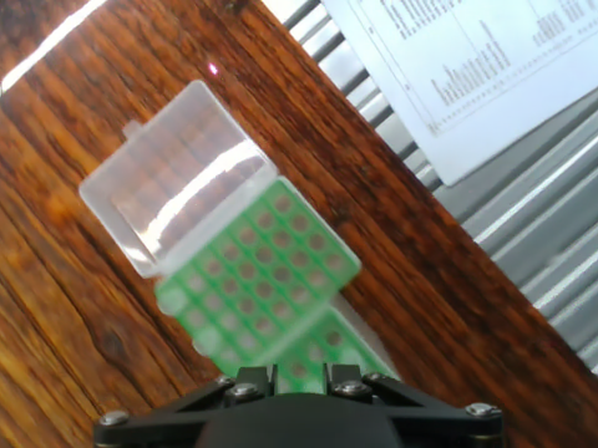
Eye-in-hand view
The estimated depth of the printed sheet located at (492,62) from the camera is 509 millimeters.
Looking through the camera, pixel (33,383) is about 550 millimeters away.
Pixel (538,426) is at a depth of 521 millimeters.
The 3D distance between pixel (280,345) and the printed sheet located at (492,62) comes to 320 millimeters.
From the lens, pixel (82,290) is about 543 millimeters away.
